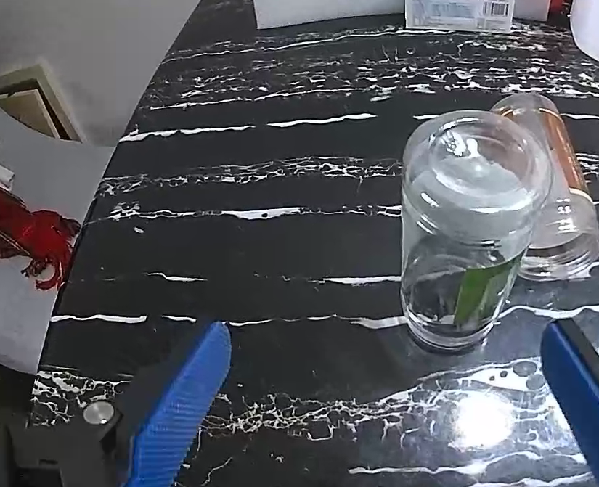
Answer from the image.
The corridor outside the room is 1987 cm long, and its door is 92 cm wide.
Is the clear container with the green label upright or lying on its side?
It is upright.

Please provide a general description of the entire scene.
Two blue-padded gripper fingers extend over a glossy black table with white marble-like veining. Two clear containers are close together on the right, one bearing a green label and the other an orange-brown one. White items are partly visible at the far edge of the table, and a red, fringed item lies off to the left.

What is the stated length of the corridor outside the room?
1987 cm

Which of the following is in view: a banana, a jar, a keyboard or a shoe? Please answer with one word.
Jar

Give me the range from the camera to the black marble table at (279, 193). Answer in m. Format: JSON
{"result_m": 0.340}

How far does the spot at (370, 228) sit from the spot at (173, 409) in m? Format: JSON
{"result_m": 0.234}

